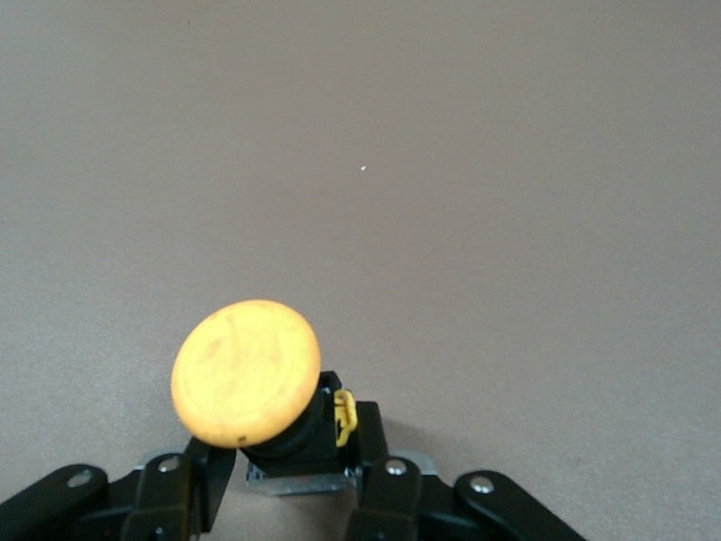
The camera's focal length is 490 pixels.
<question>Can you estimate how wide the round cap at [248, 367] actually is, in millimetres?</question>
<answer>35 mm</answer>
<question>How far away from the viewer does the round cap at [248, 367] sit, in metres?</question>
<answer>0.106 m</answer>
